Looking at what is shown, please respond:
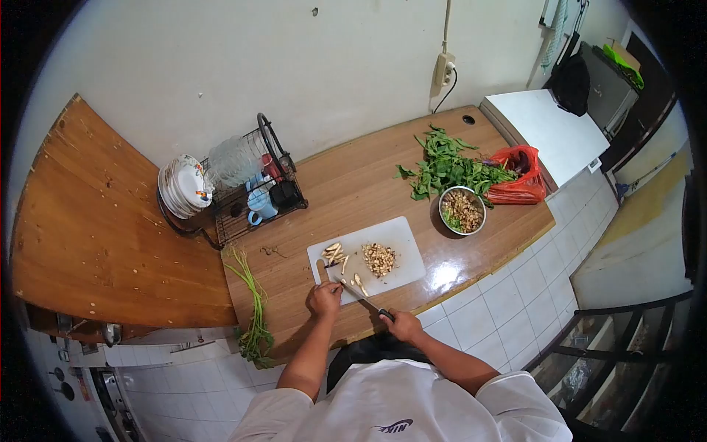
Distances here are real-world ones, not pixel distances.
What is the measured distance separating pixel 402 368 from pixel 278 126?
83.5 centimetres

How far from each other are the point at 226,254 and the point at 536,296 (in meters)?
1.986

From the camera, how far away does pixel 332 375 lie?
1.942 feet

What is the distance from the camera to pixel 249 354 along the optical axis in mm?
687

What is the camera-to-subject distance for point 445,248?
753 mm

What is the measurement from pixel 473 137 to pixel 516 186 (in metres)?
0.322

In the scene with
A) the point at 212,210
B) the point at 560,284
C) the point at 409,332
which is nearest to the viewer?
the point at 409,332

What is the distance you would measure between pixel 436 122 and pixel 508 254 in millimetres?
653

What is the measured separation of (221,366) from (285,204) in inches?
59.08

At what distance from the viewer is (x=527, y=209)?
736 mm

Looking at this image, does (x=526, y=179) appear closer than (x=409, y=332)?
No

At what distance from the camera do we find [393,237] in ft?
2.534

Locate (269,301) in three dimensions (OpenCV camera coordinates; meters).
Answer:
(-0.305, 0.271, 0.751)

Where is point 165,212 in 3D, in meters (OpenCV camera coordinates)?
(-0.596, -0.044, 0.534)

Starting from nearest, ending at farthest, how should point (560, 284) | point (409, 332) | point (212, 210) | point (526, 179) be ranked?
point (409, 332) → point (526, 179) → point (212, 210) → point (560, 284)

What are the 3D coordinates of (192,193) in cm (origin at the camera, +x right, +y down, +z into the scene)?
(-51.4, -10.5, 58.6)

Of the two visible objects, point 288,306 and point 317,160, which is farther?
point 317,160

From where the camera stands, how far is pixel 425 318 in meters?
1.332

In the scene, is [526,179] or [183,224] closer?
[183,224]

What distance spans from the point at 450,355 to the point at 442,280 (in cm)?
31.1

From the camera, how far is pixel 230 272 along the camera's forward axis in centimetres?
79.0

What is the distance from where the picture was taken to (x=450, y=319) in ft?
4.251

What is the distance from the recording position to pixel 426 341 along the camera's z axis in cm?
50.8
